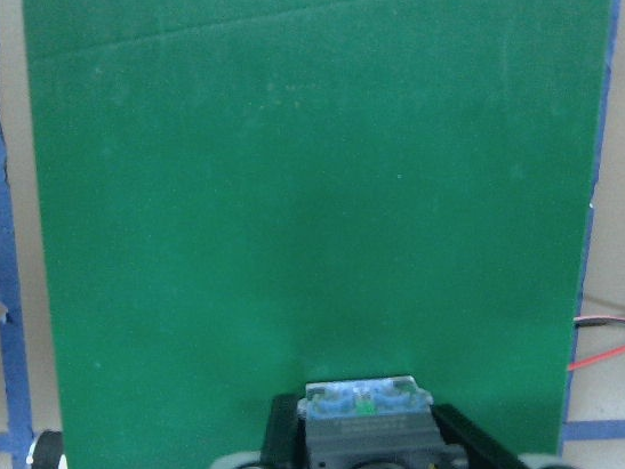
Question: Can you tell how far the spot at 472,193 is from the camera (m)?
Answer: 0.147 m from the camera.

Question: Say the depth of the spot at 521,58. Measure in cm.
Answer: Roughly 14.1 cm from the viewpoint.

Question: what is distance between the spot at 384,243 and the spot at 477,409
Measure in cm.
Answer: Close to 6.0 cm.

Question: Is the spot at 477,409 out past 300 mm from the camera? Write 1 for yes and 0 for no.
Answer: 0

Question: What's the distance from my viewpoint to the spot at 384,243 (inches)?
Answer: It's roughly 5.9 in from the lens.

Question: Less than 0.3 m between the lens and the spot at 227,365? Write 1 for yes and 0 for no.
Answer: 1

